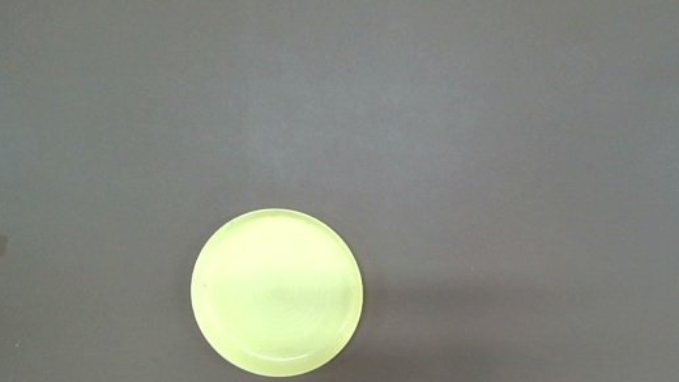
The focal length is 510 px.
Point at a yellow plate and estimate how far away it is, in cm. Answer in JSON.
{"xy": [277, 291], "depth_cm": 56.0}
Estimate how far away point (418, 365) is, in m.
0.580
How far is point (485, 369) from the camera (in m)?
0.582
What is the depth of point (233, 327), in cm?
56.3
